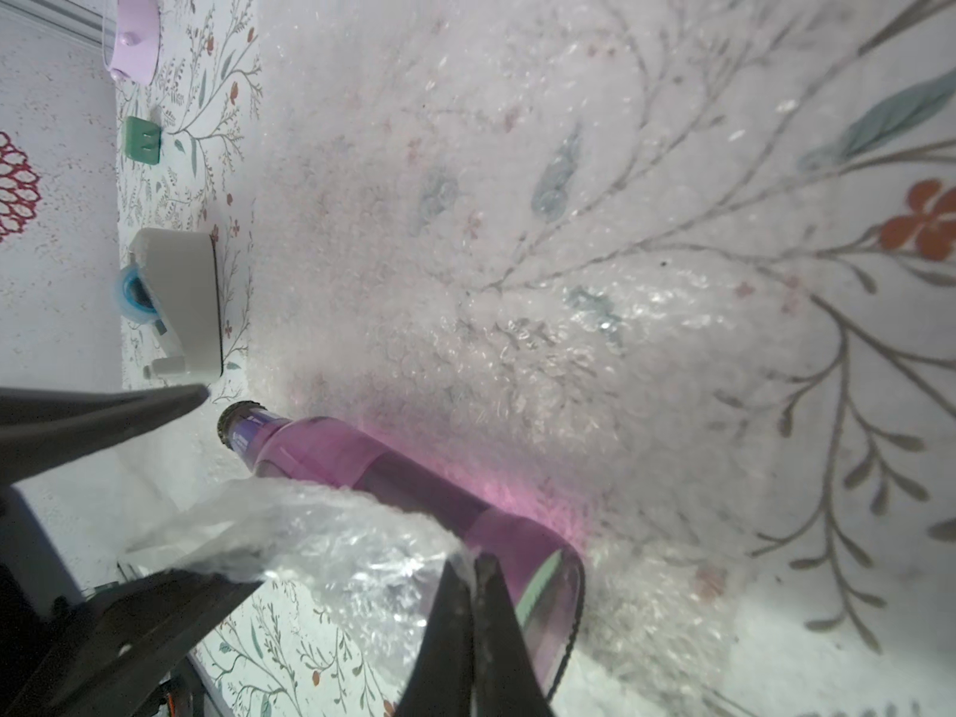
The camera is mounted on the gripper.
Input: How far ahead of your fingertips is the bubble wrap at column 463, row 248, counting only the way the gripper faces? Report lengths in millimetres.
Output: Around 101 mm forward.
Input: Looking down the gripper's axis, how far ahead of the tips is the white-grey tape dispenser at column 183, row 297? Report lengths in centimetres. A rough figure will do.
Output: About 24 cm along the axis.
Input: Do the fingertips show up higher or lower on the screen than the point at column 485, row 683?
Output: The fingertips are higher in the image.
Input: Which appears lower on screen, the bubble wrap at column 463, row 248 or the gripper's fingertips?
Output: In the picture, the gripper's fingertips appear lower than the bubble wrap at column 463, row 248.
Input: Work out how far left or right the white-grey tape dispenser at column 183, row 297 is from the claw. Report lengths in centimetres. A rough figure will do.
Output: That's 23 cm left.
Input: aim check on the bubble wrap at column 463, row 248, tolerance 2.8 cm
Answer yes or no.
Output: no
